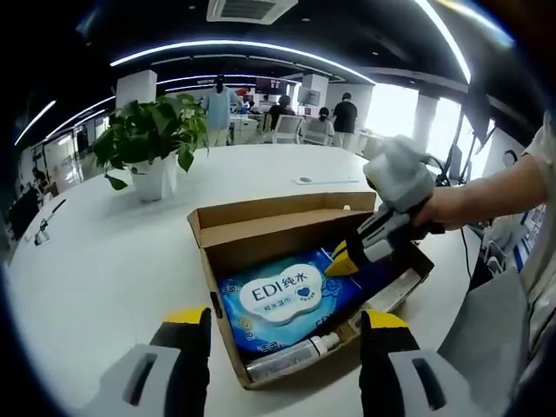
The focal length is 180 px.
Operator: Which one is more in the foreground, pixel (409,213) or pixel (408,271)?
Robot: pixel (409,213)
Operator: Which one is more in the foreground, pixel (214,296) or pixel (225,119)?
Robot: pixel (214,296)
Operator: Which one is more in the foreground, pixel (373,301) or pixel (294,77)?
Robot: pixel (373,301)
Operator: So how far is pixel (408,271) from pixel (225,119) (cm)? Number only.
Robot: 275.8
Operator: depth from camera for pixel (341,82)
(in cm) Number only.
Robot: 446.1
